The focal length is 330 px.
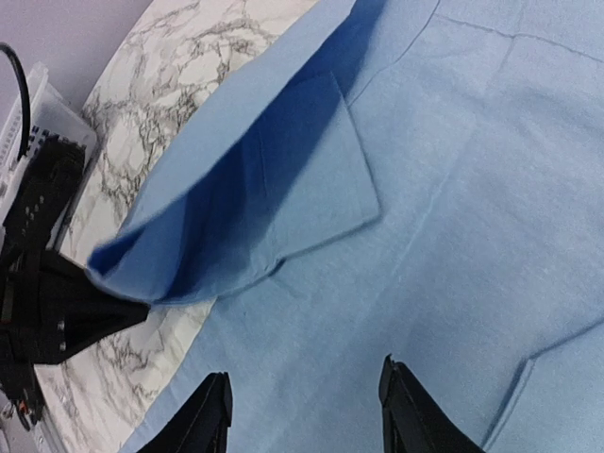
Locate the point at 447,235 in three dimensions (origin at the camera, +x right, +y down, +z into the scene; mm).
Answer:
(75, 6, 146)

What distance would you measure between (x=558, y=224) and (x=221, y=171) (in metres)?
0.202

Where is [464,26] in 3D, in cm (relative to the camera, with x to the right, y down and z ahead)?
(10.9, -12.5, 16.1)

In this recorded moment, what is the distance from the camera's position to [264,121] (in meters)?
0.208

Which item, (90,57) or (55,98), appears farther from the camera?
(90,57)

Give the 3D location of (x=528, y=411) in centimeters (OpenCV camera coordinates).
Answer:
(10.8, 8.6, 10.5)

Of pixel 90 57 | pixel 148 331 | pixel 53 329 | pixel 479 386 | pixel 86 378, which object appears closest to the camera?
pixel 479 386

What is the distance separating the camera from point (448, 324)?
134 mm

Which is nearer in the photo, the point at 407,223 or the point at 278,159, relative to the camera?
the point at 407,223

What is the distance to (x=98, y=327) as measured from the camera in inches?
7.18

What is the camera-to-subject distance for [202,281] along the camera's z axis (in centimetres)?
19.8

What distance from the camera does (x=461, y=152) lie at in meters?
0.151

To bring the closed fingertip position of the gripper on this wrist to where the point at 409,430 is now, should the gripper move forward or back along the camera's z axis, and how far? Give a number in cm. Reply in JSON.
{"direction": "back", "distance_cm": 2.7}

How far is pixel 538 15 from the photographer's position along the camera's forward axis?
0.138 meters

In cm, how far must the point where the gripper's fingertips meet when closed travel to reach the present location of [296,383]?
7.7

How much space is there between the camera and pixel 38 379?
32.3 cm

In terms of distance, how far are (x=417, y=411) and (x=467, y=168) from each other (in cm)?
12.5

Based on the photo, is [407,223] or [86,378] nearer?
[407,223]

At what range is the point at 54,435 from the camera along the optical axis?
0.284 metres

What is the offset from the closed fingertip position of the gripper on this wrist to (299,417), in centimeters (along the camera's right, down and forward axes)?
(0.2, 5.4, 6.2)

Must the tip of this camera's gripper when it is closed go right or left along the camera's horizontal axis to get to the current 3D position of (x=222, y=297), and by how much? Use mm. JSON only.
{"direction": "left", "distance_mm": 46}

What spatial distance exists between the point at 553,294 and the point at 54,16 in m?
0.658

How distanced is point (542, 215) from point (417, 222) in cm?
6.5

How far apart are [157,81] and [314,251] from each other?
26.7 centimetres

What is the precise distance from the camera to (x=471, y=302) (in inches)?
5.20

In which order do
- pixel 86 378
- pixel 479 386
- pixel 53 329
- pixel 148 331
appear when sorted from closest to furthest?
pixel 479 386
pixel 53 329
pixel 148 331
pixel 86 378

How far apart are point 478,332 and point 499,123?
0.353 feet
